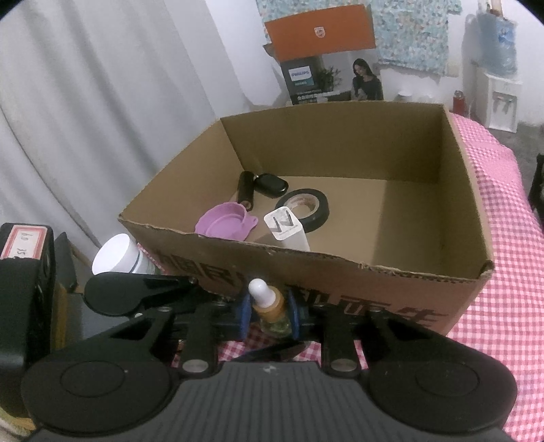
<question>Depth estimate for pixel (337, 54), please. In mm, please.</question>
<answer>Estimated at 815 mm.</answer>
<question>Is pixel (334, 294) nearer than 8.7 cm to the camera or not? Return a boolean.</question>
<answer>False</answer>
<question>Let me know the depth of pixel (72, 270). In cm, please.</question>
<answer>Close to 53.1 cm.</answer>
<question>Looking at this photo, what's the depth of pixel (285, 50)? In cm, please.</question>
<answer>85.5 cm or so.</answer>
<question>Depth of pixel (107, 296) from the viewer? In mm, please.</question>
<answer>Pixel (107, 296) sits about 133 mm away.</answer>
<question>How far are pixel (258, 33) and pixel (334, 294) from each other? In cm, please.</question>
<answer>Roughly 172.0 cm in a straight line.</answer>
